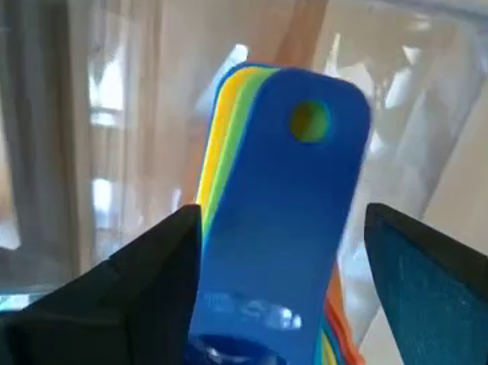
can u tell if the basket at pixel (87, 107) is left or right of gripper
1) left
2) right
1
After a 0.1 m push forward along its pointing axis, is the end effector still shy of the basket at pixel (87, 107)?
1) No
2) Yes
1
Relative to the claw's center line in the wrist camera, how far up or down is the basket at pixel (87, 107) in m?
0.011 m up
